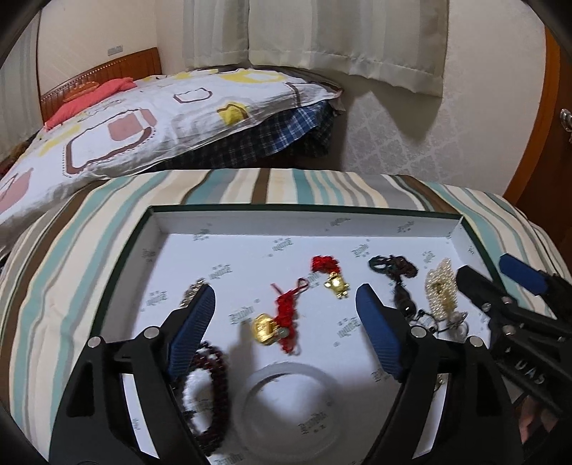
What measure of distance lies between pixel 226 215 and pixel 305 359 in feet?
0.432

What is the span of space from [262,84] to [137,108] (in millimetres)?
404

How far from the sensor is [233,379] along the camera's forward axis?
0.377ft

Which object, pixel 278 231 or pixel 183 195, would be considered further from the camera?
pixel 183 195

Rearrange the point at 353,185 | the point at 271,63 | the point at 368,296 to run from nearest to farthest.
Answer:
the point at 368,296, the point at 353,185, the point at 271,63

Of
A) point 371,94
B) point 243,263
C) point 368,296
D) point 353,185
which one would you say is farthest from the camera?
point 371,94

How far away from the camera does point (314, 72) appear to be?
0.734 m

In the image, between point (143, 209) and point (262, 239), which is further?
point (143, 209)

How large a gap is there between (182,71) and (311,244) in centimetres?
215.2

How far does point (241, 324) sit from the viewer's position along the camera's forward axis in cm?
14.4

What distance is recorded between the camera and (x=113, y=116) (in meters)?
0.430

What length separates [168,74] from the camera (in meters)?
1.593

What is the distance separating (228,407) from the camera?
97 millimetres

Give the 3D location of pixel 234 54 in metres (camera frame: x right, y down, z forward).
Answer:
(-0.261, -0.891, 0.832)

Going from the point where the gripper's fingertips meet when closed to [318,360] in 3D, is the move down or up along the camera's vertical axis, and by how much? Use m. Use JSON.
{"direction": "down", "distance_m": 0.051}

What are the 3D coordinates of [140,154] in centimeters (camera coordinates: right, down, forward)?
(-31.4, -16.5, 38.0)

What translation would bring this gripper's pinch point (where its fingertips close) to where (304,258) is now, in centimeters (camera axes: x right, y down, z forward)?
(1.6, -1.1, 5.6)

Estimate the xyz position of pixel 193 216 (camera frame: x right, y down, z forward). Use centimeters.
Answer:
(-8.4, -1.3, 18.7)

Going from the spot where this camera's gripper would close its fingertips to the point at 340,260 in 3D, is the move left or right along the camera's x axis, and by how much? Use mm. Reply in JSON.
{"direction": "right", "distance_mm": 47}

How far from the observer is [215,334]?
0.448 feet

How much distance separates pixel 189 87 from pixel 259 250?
0.716 m

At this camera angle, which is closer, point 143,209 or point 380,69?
point 143,209

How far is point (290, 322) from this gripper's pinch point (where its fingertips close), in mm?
28

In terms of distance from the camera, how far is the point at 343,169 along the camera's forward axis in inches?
37.31

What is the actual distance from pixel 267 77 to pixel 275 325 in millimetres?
845

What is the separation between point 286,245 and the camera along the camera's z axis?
0.640 feet

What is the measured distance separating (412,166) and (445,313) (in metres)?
0.723
